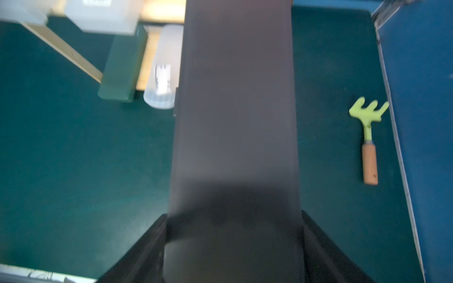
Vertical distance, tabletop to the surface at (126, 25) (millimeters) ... 225
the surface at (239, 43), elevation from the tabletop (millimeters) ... 293
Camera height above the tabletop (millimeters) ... 374
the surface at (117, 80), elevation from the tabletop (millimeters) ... 45
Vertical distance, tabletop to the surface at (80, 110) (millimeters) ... 0
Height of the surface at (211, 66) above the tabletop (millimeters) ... 290
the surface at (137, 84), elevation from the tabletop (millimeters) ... 23
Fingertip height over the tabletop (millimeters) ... 269
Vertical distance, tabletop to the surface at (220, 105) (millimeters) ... 287
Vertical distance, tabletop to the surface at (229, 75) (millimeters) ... 290
